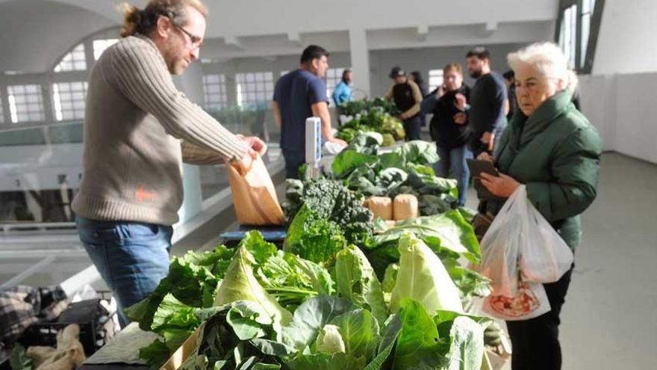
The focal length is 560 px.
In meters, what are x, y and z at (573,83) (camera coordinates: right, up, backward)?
(1.07, 0.44, -2.44)

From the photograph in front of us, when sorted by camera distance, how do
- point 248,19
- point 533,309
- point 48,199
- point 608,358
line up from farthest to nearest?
1. point 248,19
2. point 48,199
3. point 608,358
4. point 533,309

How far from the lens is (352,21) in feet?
42.7

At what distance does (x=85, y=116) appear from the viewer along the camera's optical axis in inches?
76.0

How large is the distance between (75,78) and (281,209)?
24058mm

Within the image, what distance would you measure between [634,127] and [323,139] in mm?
7800

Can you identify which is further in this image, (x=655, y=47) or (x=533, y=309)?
(x=655, y=47)

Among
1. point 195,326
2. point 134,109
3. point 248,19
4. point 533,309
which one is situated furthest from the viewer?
point 248,19

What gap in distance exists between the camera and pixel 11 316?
2.53 meters

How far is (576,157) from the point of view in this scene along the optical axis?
2152mm

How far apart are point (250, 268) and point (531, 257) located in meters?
1.44

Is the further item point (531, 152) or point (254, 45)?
point (254, 45)

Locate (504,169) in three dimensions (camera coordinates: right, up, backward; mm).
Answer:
(773, 69, -2457)

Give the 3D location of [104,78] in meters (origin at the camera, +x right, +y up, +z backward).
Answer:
(-0.74, 0.35, -1.85)

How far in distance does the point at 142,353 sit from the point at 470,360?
0.70 m

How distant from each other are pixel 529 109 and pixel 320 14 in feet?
37.1

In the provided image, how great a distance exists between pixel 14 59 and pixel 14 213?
1920 centimetres

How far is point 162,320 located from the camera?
45.8 inches

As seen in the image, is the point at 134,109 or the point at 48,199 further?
the point at 48,199

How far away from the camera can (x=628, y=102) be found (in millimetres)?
10266

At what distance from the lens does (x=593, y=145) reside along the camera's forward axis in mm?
2158

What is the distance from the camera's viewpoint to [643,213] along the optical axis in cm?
605

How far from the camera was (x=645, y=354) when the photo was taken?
2.95 m
